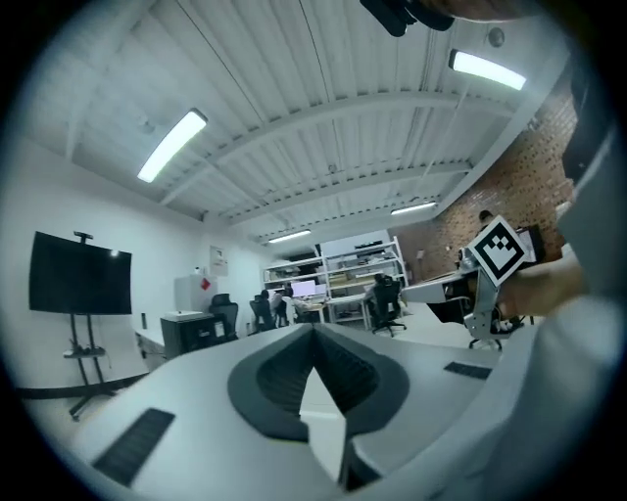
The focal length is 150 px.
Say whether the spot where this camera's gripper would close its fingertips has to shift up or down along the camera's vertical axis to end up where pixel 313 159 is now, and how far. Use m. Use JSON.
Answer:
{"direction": "up", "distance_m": 1.908}

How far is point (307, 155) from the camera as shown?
2.75 meters

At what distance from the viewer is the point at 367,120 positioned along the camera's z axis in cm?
202.8

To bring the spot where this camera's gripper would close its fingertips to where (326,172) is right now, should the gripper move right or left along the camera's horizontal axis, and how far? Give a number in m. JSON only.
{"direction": "right", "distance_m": 0.236}

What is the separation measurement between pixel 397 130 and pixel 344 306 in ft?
18.38

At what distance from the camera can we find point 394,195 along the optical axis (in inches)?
184.48

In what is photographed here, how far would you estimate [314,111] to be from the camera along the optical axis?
1.76 metres

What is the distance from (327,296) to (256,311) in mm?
2670

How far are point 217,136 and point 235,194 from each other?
209.7cm

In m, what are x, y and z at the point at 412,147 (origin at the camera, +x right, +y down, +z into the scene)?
(2.160, -2.224, 2.600)

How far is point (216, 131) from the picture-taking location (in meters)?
1.92

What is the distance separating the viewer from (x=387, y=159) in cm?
302.7

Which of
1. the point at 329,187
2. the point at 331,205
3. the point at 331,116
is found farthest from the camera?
the point at 331,205

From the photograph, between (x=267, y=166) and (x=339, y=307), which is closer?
(x=267, y=166)

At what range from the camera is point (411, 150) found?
2.69m

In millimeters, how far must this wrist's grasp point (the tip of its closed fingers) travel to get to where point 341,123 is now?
2962

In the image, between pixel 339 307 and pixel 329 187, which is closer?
pixel 329 187

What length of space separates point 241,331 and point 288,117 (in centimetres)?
622.8

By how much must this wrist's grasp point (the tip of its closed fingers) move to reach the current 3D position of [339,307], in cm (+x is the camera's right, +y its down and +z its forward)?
(87.4, 235.1, 531.6)

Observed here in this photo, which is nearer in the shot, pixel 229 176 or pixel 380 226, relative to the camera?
pixel 229 176

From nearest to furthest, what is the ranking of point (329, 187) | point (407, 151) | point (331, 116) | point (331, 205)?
point (331, 116)
point (407, 151)
point (329, 187)
point (331, 205)

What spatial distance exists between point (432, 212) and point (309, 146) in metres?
6.16

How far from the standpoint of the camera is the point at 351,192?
14.131ft

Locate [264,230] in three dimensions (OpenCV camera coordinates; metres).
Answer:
(-2.363, -0.698, 6.383)

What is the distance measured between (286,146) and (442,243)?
23.138ft

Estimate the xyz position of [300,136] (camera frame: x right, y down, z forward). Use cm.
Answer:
(-29.6, -197.8, 229.4)

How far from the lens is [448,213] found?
4.64 meters
